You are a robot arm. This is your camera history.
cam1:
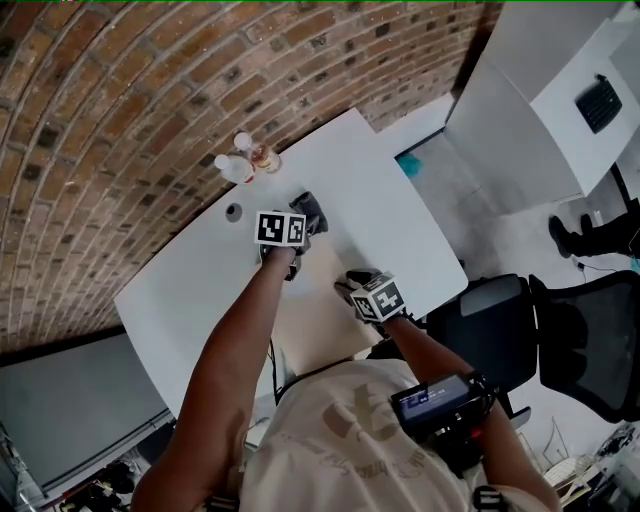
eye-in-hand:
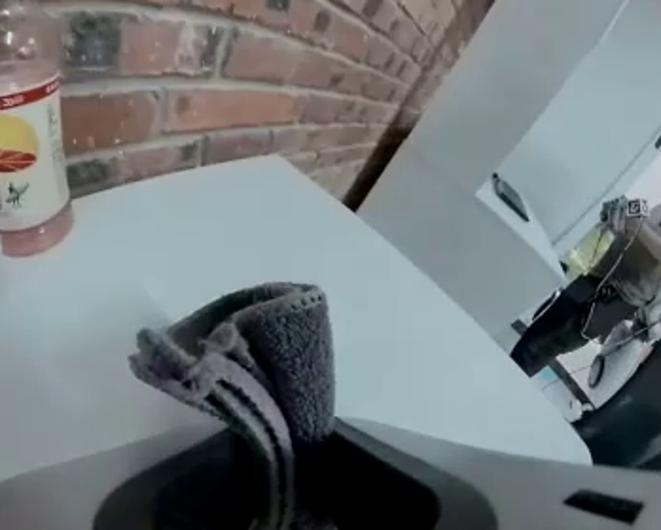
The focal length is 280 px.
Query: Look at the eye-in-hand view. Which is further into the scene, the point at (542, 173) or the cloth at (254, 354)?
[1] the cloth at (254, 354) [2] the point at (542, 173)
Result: 2
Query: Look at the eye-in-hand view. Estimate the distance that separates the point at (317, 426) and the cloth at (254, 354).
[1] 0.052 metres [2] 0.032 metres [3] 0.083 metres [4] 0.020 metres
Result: 2
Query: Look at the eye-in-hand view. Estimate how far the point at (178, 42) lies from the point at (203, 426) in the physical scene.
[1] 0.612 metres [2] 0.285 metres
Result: 2
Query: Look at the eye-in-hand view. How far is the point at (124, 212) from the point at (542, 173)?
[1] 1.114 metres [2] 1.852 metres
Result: 2
